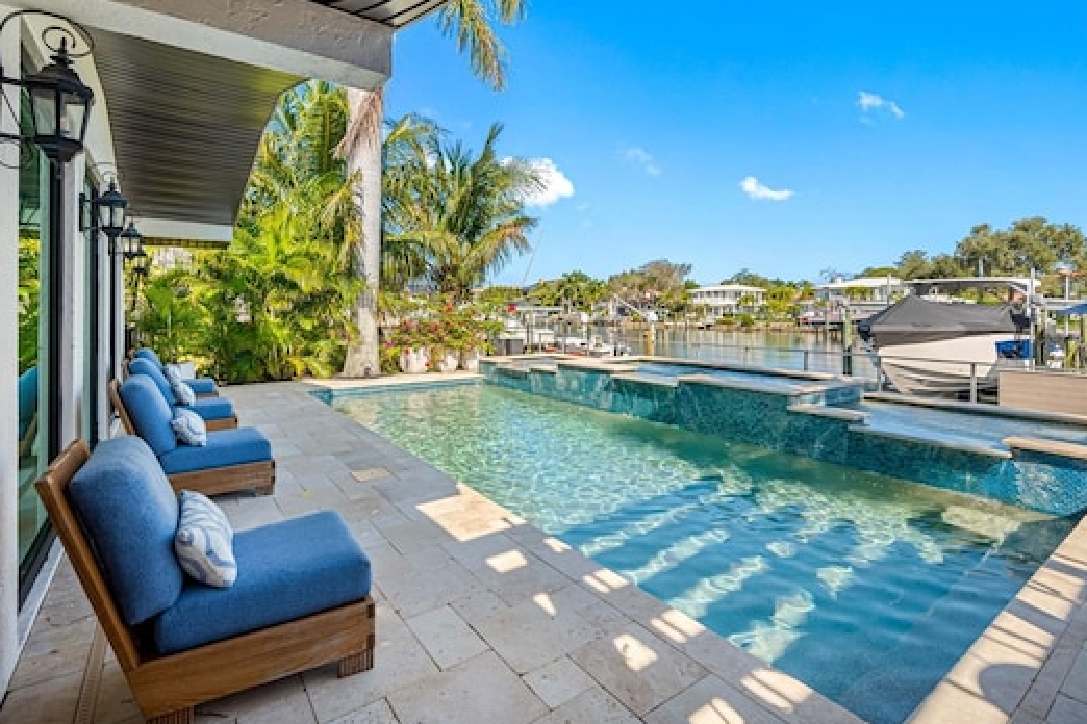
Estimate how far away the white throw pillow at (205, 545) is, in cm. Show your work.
Endpoints: (206, 496), (206, 586)
Physical size ≈ 34.2 cm
Size in pixels = 586 - 496 = 90 px
Focal length ≈ 560 px
Depth = focal length * physical size / size in pixels = 560 * 34.2 / 90 = 212.8 cm
